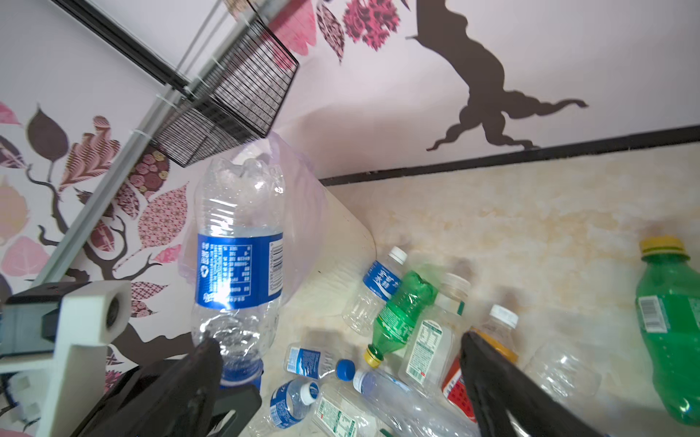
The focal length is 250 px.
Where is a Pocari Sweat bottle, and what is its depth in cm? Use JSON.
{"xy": [239, 199], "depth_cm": 15.1}
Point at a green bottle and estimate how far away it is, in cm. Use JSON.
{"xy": [395, 322], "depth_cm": 38.9}
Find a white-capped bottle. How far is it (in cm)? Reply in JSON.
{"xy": [377, 288], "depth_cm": 43.7}
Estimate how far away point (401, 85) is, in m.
0.45
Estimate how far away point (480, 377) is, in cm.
8.3
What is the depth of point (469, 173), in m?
0.49
